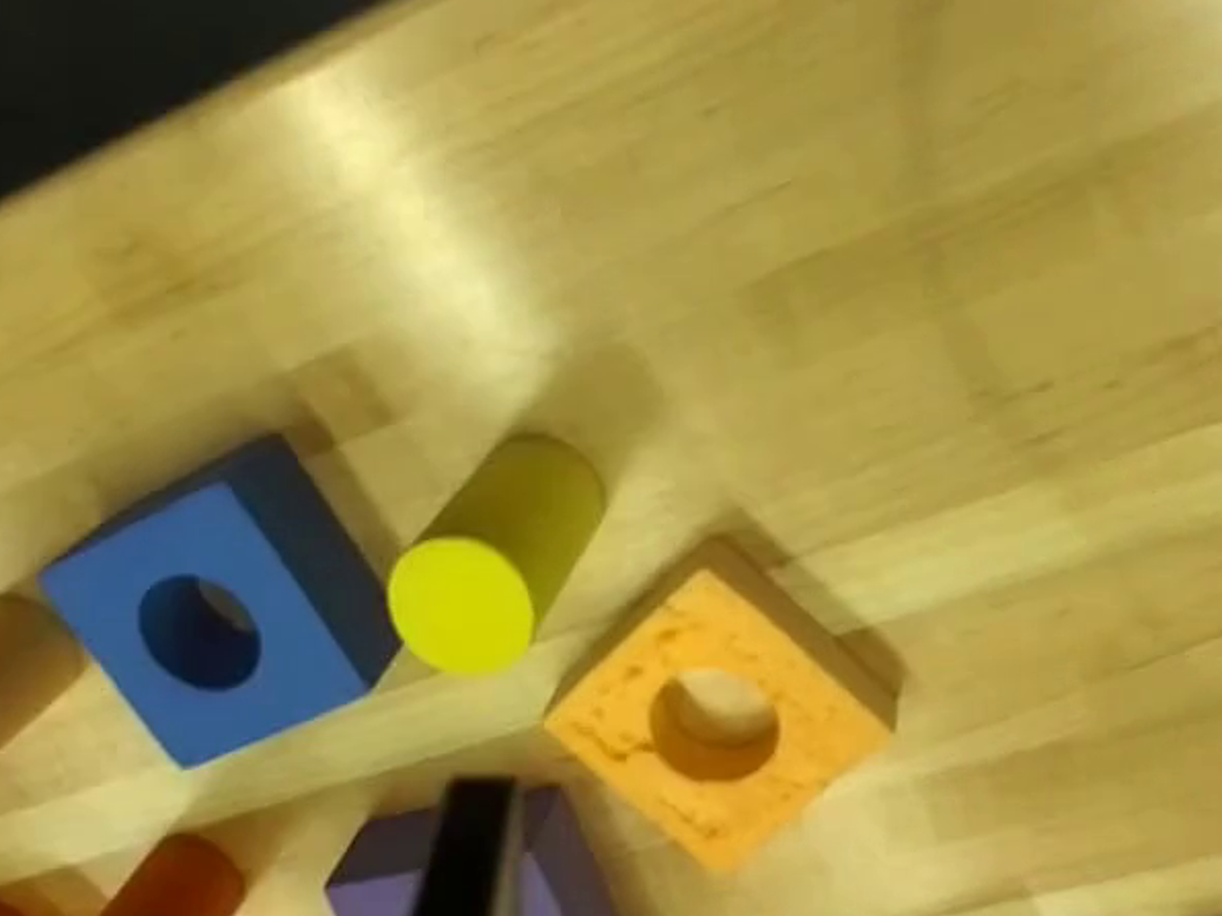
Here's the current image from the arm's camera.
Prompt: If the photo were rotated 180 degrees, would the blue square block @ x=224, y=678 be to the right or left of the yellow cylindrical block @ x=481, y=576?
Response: right

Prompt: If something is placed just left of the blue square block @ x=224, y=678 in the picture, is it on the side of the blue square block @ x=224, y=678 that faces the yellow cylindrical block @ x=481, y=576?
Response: no

